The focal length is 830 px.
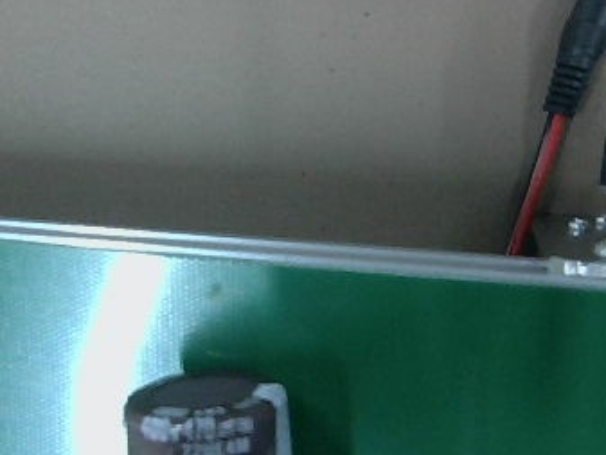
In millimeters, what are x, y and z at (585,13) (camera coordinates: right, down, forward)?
(67, -51, 202)

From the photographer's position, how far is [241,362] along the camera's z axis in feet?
0.547

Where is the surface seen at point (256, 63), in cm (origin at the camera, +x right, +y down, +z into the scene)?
(-1.3, -4.4, 22.5)

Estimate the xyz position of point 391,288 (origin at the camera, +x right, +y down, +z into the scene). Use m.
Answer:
(0.017, 0.012, 0.158)

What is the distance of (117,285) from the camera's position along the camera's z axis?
169 mm

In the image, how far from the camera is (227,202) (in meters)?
0.231

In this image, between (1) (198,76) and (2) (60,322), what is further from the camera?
(1) (198,76)

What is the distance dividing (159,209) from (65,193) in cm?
2.8

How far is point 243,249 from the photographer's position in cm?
16.6

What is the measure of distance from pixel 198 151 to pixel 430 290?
97 mm

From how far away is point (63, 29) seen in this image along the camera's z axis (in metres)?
0.234

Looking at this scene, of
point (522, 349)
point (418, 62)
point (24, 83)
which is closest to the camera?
point (522, 349)

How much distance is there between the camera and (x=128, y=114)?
0.233m

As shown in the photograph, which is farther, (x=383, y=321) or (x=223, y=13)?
(x=223, y=13)

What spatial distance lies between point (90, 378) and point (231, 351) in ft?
0.105

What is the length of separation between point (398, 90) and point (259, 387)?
0.096 m

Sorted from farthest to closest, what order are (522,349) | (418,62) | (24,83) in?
1. (24,83)
2. (418,62)
3. (522,349)

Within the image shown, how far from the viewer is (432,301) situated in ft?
0.514

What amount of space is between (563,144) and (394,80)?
4.6cm

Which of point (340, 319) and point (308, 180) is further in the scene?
point (308, 180)

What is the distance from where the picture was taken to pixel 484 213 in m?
0.218

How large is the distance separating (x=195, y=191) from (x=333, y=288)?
0.275 ft

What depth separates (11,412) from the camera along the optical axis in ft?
0.587
